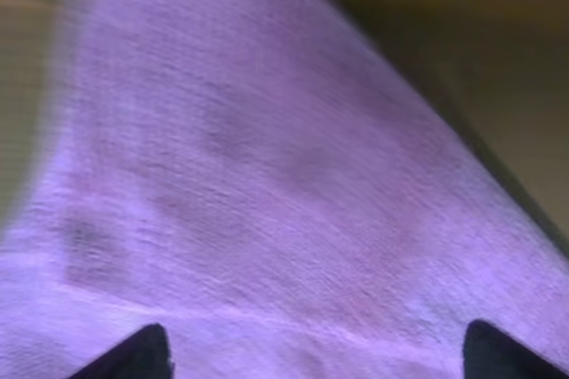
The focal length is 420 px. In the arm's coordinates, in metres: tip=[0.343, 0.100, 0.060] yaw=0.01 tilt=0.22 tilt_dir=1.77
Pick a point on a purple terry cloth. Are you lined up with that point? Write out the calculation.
Purple terry cloth: at (263, 209)
Where the gripper would land: (317, 251)
Offset right in the picture ≈ -0.022 m
Offset up in the picture ≈ 0.016 m
Picture right, in the arm's axes = (cos(yaw), sin(yaw)) = (cos(0.01), sin(0.01)) = (1.000, 0.010)
Picture up, in the arm's axes = (-sin(yaw), cos(yaw)) = (-0.010, 1.000)
Move = offset right × picture right + offset up × picture up = -0.022 × (1.000, 0.010) + 0.016 × (-0.010, 1.000) = (-0.022, 0.016) m
Target = tip + move = (0.343, 0.100) + (-0.022, 0.016) = (0.321, 0.116) m
Distance to move = √((-0.022)² + 0.016²) = 0.027 m
Lined up (within 0.02 m)? 0.027 ≥ 0.02, so no
